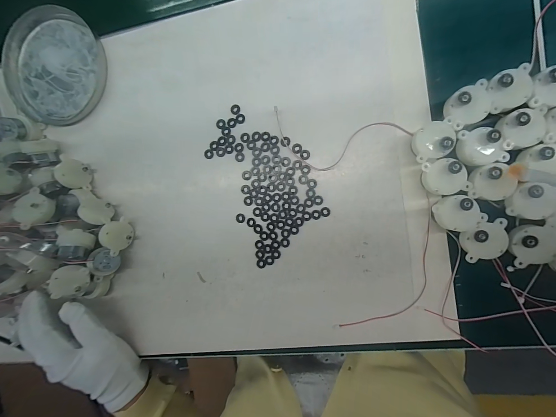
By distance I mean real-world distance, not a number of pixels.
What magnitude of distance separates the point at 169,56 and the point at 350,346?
0.376 metres

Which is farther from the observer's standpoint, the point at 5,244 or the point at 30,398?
the point at 30,398

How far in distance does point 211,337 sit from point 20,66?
0.414 metres

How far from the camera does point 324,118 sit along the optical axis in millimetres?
250

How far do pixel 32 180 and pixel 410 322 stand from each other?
0.441 m

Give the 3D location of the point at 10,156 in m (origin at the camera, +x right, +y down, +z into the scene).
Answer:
(-0.312, -0.060, 0.282)

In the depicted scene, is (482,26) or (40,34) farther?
(40,34)

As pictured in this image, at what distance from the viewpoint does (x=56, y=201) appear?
0.893 feet

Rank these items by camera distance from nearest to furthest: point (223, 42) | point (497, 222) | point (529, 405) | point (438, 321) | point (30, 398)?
1. point (497, 222)
2. point (438, 321)
3. point (223, 42)
4. point (30, 398)
5. point (529, 405)

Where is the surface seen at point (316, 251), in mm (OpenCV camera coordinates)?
(41, 46, 259)

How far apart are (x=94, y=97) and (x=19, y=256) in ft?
0.620

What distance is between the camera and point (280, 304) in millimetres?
267

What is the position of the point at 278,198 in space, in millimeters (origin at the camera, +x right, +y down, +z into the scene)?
(0, -11, 265)

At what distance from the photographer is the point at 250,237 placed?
269mm

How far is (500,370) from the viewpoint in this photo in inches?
41.47

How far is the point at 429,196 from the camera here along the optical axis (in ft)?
0.785

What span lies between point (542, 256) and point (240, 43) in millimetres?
352

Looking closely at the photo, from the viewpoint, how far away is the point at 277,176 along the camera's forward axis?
0.863 feet

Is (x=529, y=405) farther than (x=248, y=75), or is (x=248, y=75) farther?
(x=529, y=405)

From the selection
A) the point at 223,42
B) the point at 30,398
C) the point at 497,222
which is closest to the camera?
the point at 497,222

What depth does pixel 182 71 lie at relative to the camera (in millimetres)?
273

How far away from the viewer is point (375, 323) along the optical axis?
25.1 cm

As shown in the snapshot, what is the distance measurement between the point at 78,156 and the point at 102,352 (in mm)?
224
